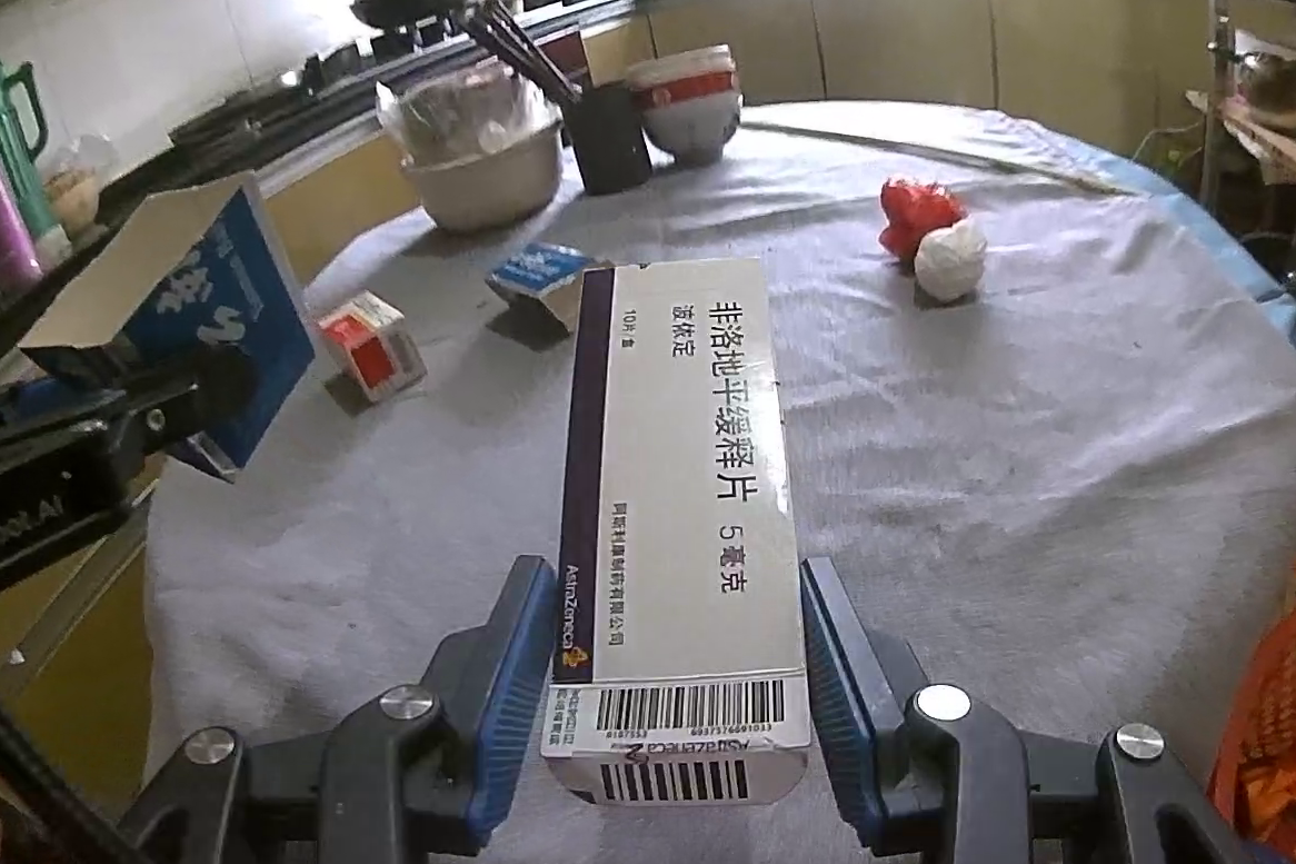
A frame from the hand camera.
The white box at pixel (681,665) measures 4.3 cm across.
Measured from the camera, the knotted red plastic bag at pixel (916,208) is 40.5 cm away.
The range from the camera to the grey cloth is 25.3 cm.
